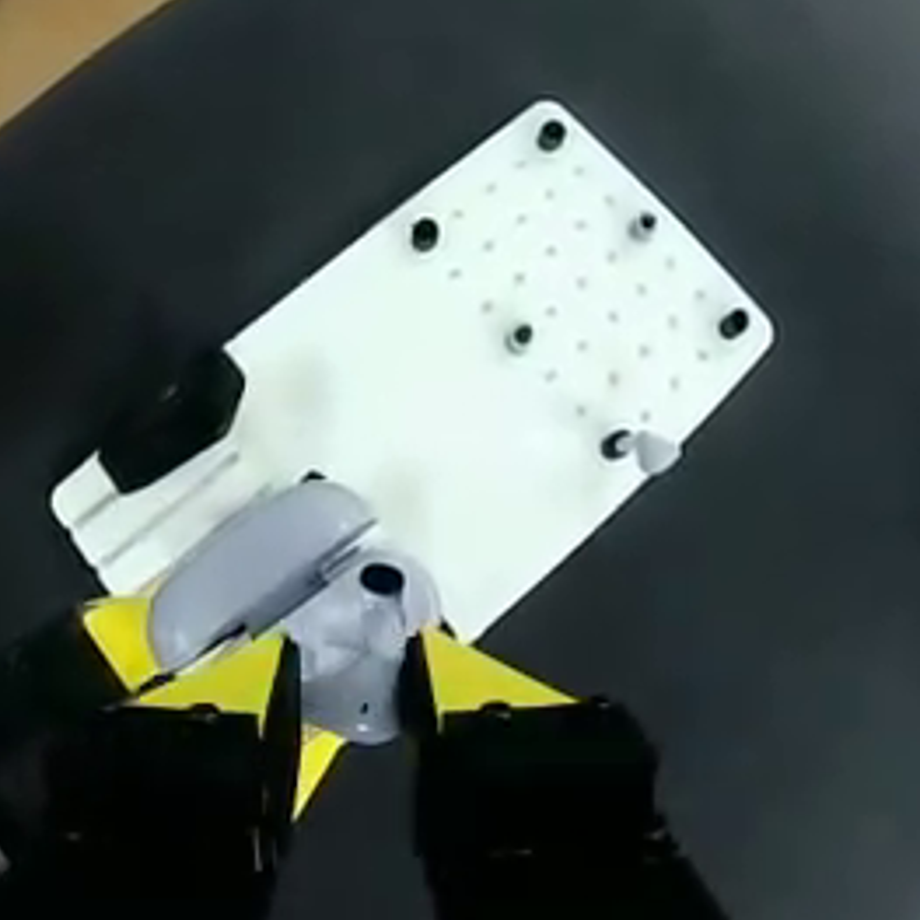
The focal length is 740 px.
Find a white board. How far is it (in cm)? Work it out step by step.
Position in the image: (393, 386)
Edge pixels: (300, 289), (541, 580)
Size in pixels = √((541 − 300)² + (580 − 289)²) = 378 px
True size ≈ 15.8 cm
Depth = focal length × true size ÷ size in pixels = 740 × 15.8 ÷ 378 = 30.9 cm
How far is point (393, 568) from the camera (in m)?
0.126
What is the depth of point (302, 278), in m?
0.325
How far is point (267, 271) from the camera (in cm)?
32.6
